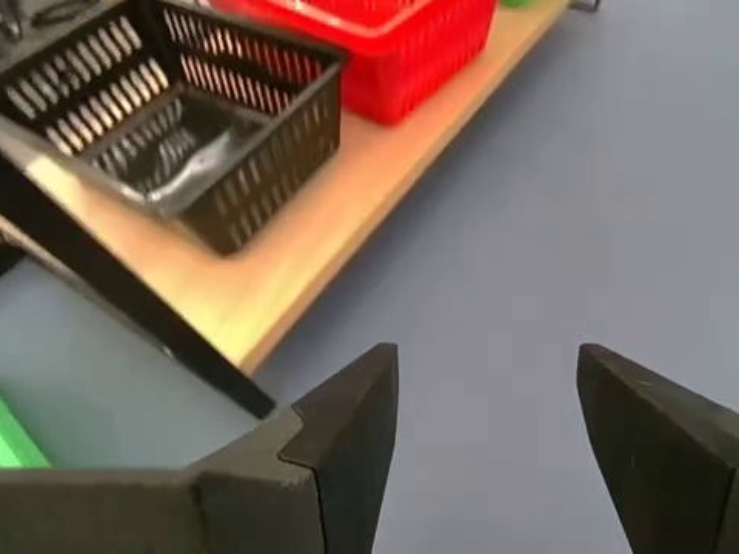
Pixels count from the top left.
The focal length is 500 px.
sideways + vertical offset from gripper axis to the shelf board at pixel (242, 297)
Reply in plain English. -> Move the gripper 100 mm left and 27 mm down.
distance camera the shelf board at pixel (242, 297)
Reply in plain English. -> Its depth is about 222 mm.
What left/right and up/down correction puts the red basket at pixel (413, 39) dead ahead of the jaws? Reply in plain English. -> Shift it 25 mm left and 84 mm up.
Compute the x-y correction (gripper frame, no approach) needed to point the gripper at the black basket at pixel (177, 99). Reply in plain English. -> It's 172 mm left and 57 mm up.
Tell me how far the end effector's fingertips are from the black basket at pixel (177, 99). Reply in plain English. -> 287 mm.
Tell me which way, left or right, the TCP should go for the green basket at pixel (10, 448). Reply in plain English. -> For the green basket at pixel (10, 448), it's left.
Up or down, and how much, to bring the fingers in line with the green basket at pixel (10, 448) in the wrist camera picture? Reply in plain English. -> Estimate: 63 mm down.
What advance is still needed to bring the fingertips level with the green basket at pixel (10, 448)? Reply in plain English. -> That'd be 51 mm.
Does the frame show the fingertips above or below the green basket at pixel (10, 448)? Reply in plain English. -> The fingertips appear above the green basket at pixel (10, 448) in the frame.
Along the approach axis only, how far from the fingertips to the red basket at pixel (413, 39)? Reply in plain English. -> Estimated 172 mm.
